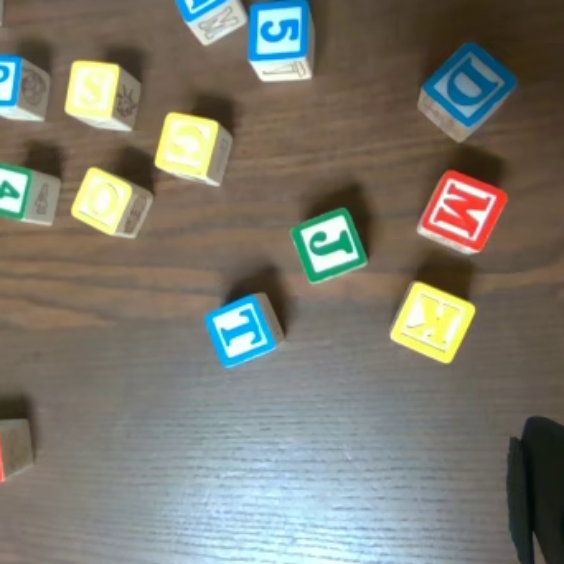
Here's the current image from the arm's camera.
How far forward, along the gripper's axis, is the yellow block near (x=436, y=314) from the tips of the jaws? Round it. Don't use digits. fifteen centimetres
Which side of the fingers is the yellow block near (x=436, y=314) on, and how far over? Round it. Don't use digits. right: ten centimetres
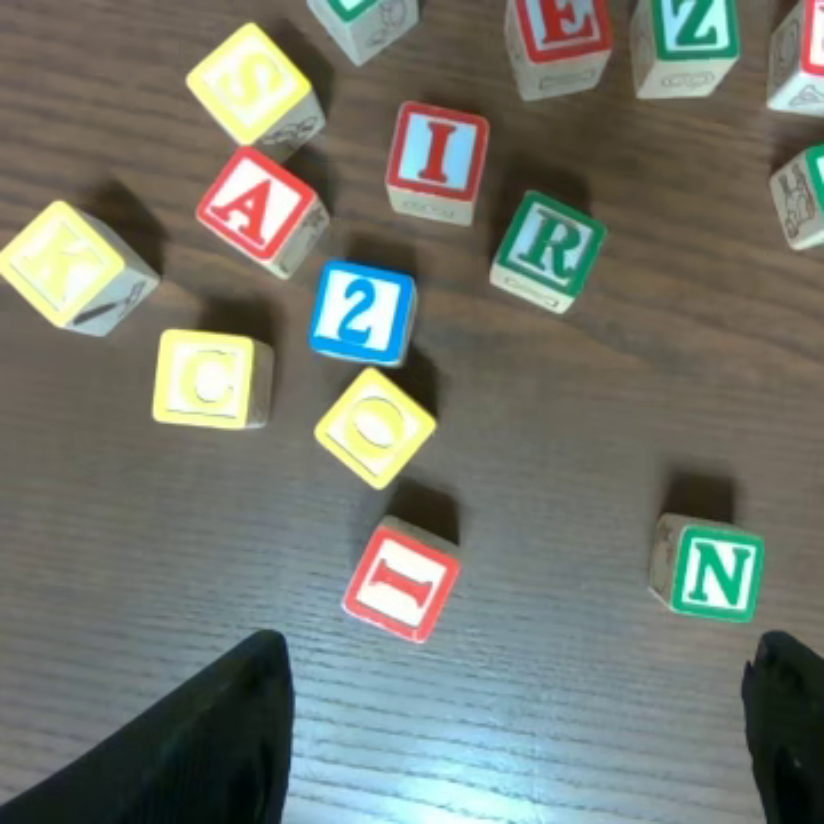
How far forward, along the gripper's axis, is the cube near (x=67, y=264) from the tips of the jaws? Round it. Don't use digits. sixteen centimetres
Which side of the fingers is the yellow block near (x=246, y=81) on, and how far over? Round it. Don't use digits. left: nine centimetres
